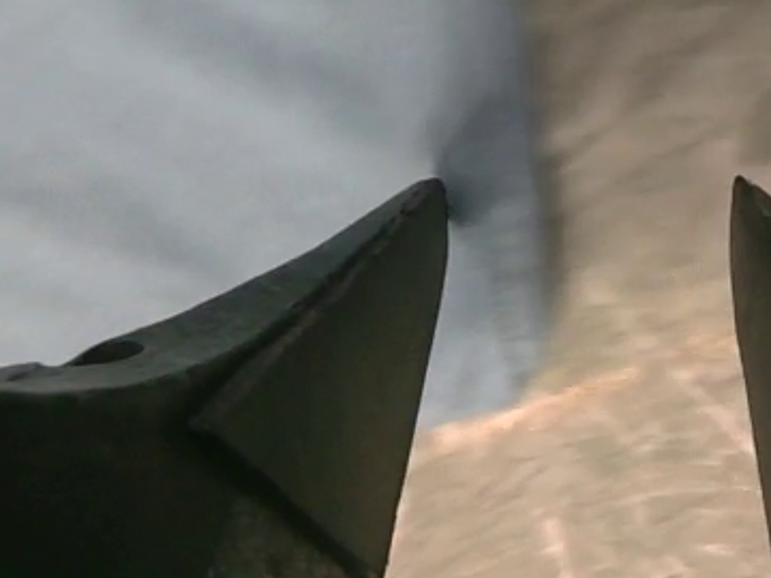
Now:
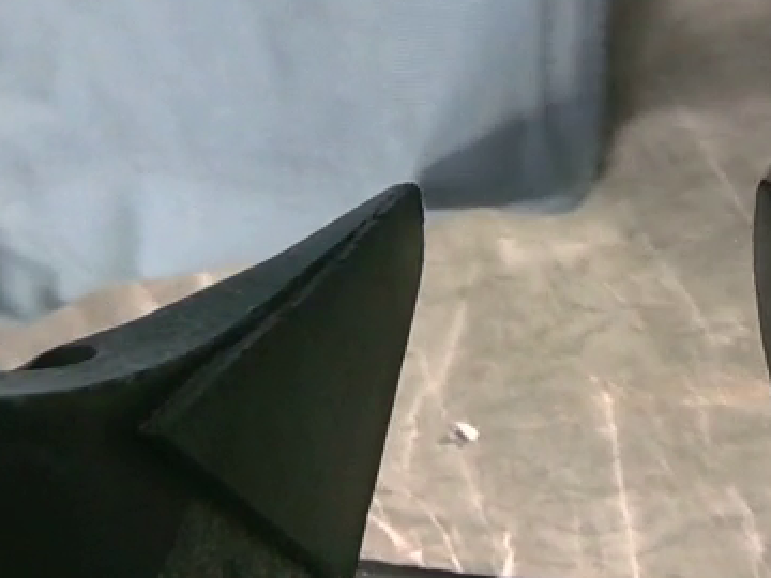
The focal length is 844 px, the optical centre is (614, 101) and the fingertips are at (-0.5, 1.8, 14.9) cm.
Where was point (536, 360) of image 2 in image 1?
[480, 515]
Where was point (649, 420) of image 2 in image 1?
[592, 527]
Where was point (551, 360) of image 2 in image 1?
[496, 509]
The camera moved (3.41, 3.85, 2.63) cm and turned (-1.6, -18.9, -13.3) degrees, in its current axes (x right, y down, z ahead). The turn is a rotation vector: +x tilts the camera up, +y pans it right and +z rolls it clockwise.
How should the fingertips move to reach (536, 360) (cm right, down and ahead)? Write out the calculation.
In image 1: (480, 515)
Lens distortion: small
Corrected for the turn = (480, 515) rotated by (1.6, 18.9, 13.3) degrees = (671, 471)
Disparity in x = 671 - 536 = 135 px
Pixels from centre = 671 - 614 = 57 px
Depth = (focal length * move right - pixels from centre * move ahead) / disparity = (844 * 3.41 - 57 * 2.63) / 135 = (2878.04 - 149.91) / 135 = 2728.13 / 135 = 20.2 cm
Right of the camera = (x - centre x) * depth / focal length = (536 - 614) * 20.2 / 844 = -1.9 cm
Down from the camera = (y - centre y) * depth / focal length = (360 - 101) * 20.2 / 844 = 6.2 cm
Offset = (right, down, depth) - fingertips = (-1.9, 6.2, 20.2) - (-0.5, 1.8, 14.9) = (-1.4, 4.4, 5.3) cm
Between the fingers? no
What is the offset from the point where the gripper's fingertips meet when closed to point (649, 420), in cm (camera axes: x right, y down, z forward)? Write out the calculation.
In image 1: (592, 527)
Lens distortion: small
Corrected for the turn = (592, 527) rotated by (1.6, 18.9, 13.3) degrees = (775, 525)
Disparity in x = 775 - 649 = 126 px
Pixels from centre = 775 - 614 = 161 px
Depth = (focal length * move right - pixels from centre * move ahead) / disparity = (844 * 3.41 - 161 * 2.63) / 126 = (2878.04 - 423.43) / 126 = 2454.61 / 126 = 19.5 cm
Right of the camera = (x - centre x) * depth / focal length = (649 - 614) * 19.5 / 844 = 0.8 cm
Down from the camera = (y - centre y) * depth / focal length = (420 - 101) * 19.5 / 844 = 7.4 cm
Offset = (right, down, depth) - fingertips = (0.8, 7.4, 19.5) - (-0.5, 1.8, 14.9) = (1.3, 5.6, 4.6) cm
Between the fingers? no
